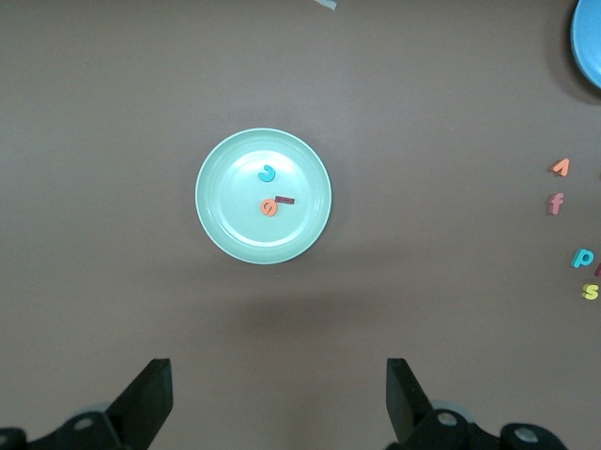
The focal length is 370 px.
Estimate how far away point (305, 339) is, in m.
0.578
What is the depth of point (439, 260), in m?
0.567
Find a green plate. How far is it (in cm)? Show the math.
Location: (225, 225)
Edge pixels: (195, 196), (331, 196)
Size in the image = 331 - 195 = 136 px
Physical size ~ 19.7 cm
Depth = focal length * physical size / size in the image = 370 * 19.7 / 136 = 53.6 cm
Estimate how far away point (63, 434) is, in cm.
9.9
